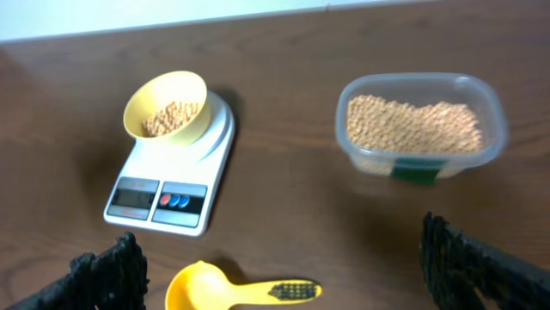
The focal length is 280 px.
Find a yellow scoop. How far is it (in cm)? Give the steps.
Position in the image: (201, 291)
Opposite edges: (169, 285), (319, 285)
Size in the image = 319 - 169 = 150 px
Physical size ≈ 15.4 cm
Distance from the camera = focal length · physical size / size in the image = 280 · 15.4 / 150 = 28.7 cm
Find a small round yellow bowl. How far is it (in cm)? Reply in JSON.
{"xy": [178, 86], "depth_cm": 40.7}
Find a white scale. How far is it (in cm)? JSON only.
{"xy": [163, 194], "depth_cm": 36.9}
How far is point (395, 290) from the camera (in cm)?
27.3
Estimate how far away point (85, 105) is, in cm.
54.8
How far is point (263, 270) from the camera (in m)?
0.31
